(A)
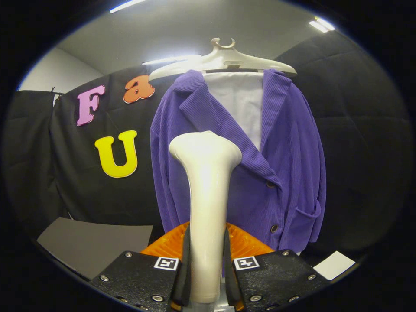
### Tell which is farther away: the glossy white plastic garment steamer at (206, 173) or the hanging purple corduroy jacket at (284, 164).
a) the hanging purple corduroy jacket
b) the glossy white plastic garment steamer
a)

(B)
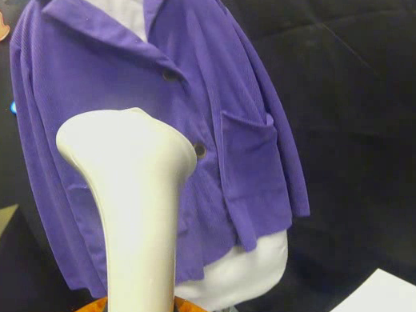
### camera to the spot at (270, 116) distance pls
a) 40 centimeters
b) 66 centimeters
a)

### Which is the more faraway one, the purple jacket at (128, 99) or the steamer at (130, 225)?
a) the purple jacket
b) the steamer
a)

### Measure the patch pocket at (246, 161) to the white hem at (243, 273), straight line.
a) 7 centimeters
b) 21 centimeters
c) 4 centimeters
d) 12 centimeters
b)

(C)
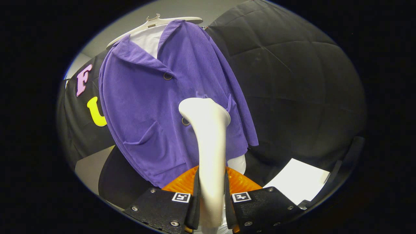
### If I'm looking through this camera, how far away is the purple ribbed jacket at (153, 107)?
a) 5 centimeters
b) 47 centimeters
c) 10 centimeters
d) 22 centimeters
d)

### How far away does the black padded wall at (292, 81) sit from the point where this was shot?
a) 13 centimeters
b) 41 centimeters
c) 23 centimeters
b)

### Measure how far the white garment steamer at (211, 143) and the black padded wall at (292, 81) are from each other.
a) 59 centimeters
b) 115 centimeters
a)

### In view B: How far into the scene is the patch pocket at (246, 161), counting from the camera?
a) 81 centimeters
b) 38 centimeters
b)

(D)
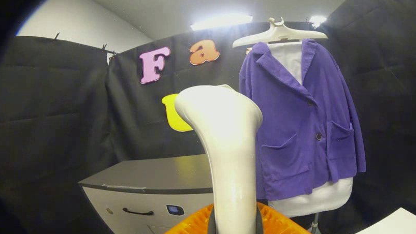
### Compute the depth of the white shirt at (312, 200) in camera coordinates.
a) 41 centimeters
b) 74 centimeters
a)

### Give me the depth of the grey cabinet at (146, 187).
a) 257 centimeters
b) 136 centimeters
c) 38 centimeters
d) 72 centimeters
c)

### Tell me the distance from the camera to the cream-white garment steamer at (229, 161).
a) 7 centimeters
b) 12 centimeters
b)

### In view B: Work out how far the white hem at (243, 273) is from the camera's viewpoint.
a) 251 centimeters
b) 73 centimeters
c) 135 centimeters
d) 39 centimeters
d)

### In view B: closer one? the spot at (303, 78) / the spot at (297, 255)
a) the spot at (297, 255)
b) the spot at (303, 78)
b)

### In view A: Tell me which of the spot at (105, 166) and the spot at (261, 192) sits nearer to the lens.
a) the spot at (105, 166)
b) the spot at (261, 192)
b)

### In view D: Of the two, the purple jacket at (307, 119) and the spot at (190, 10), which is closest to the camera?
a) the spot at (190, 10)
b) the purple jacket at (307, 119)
b)

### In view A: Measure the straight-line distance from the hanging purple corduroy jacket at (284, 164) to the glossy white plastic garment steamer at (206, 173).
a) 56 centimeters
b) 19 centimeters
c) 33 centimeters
b)

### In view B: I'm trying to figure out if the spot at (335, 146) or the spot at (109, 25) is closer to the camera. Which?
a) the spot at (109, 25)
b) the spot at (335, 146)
a)

